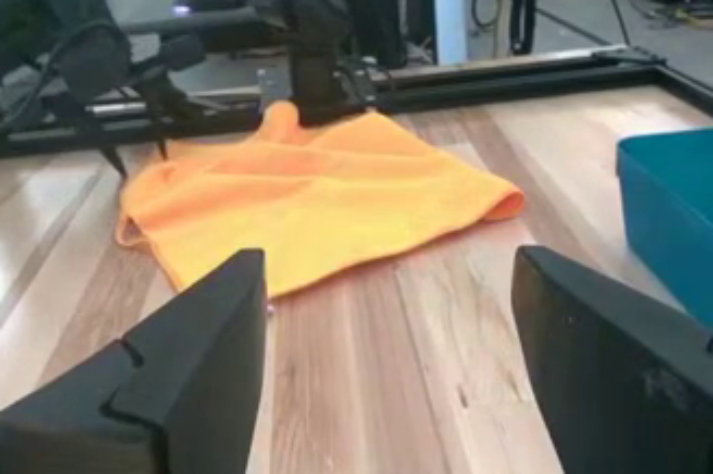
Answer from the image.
Fingertips to the orange towel at (331, 194): how far? (Unit: m) Round it.
Answer:
0.43 meters.
